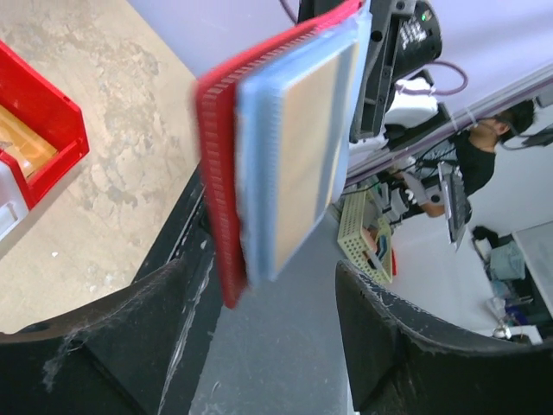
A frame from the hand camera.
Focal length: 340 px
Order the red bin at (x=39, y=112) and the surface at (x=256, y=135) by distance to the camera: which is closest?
the surface at (x=256, y=135)
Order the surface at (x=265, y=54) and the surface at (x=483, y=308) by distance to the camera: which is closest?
the surface at (x=265, y=54)
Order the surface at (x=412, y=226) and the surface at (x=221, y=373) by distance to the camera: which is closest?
the surface at (x=221, y=373)
